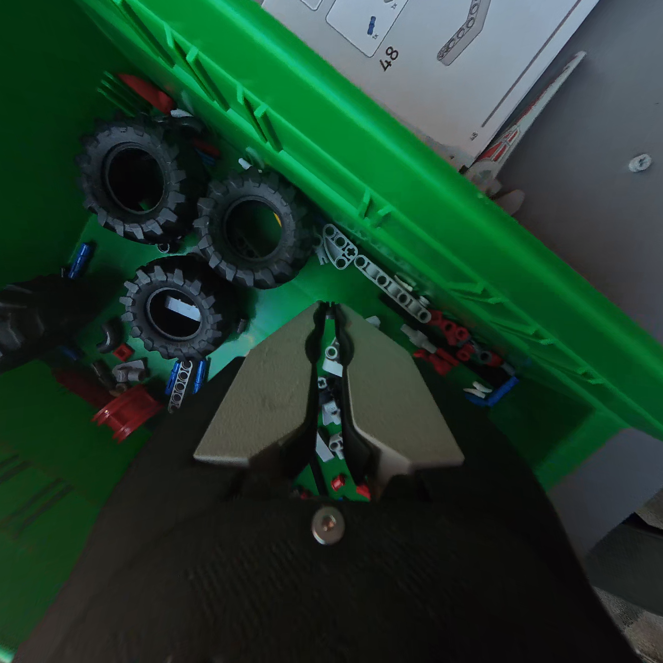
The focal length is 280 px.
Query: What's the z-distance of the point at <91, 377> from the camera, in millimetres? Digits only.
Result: 184
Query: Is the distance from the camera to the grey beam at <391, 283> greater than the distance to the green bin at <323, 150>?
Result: yes
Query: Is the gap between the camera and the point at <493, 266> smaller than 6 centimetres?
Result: no
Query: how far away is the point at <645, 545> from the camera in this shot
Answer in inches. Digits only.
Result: 11
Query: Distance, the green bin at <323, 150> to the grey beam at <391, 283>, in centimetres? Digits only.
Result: 9
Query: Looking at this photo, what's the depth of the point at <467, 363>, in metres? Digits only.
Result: 0.17
